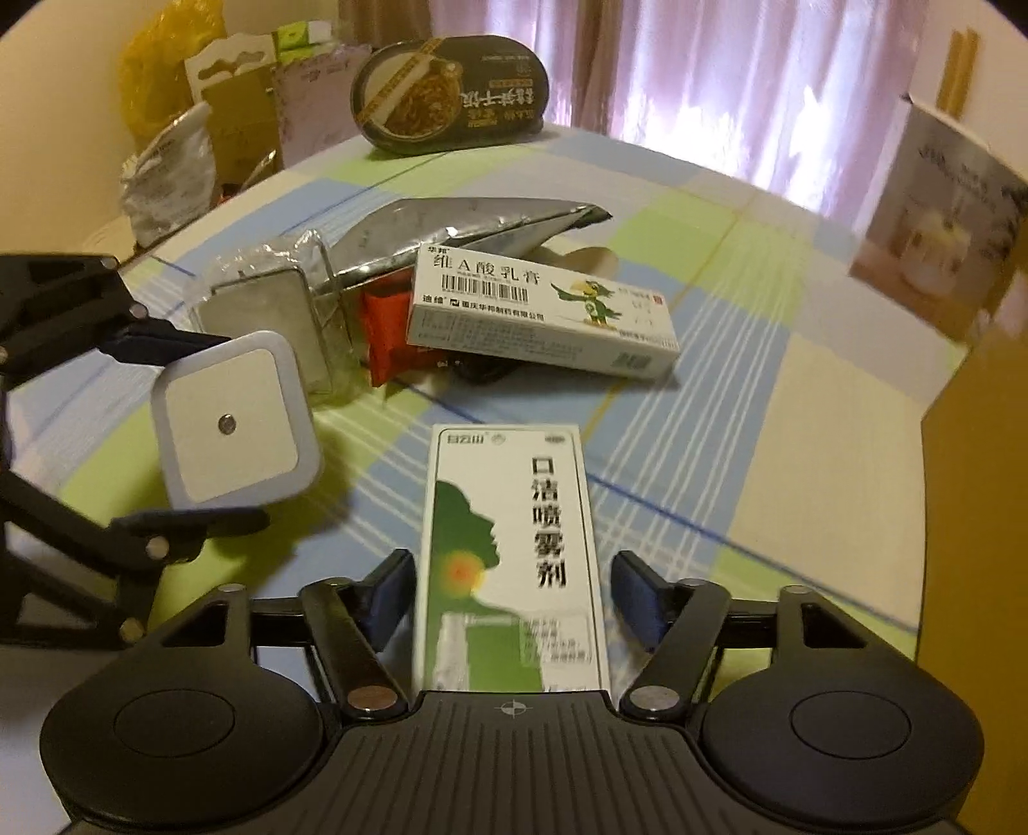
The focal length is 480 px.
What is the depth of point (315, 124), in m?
0.898
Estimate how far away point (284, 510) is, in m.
0.181
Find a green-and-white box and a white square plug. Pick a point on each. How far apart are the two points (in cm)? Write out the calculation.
Green-and-white box: at (511, 546), depth ≈ 13.0 cm
White square plug: at (234, 418), depth ≈ 15.2 cm
Offset in the image plane ≈ 10.6 cm
Depth offset = 15.2 - 13.0 = 2.2 cm
Straight-line distance = √(offset in the image plane² + depth offset²) = √(10.6² + 2.2²) = 10.8 cm
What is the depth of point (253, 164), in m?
0.865
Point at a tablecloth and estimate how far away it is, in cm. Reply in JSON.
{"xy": [771, 450], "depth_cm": 20.9}
